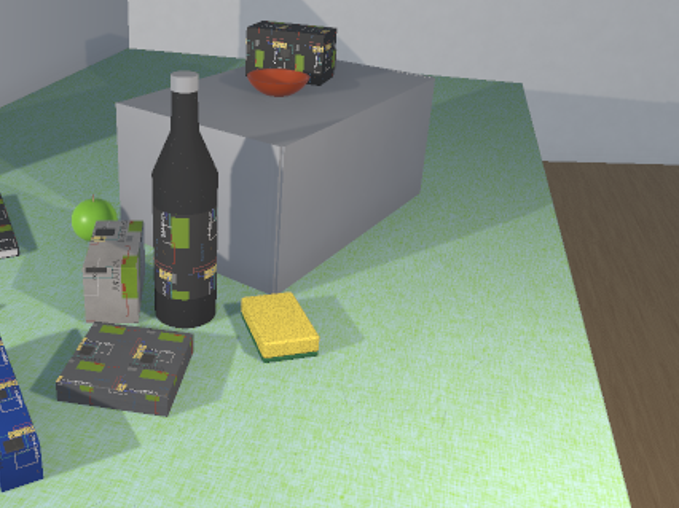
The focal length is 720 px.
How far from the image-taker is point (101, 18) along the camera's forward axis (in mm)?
1973

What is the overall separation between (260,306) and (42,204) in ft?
1.59

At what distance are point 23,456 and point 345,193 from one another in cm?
57.1

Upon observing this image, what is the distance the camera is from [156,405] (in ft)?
2.35

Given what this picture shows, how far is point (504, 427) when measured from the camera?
771 mm

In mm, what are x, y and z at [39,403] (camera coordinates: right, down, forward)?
(-305, 153, 719)

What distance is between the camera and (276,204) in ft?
2.91

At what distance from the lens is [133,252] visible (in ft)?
2.81

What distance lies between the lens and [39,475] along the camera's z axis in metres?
0.63

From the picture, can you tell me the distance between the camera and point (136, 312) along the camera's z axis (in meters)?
0.85

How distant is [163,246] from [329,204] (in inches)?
10.65

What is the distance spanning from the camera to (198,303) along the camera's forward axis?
853mm

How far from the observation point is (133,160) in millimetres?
989

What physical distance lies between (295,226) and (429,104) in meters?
0.40

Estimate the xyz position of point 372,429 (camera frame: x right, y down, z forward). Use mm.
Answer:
(29, 171, 746)

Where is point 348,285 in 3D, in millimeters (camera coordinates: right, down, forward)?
(9, 42, 989)
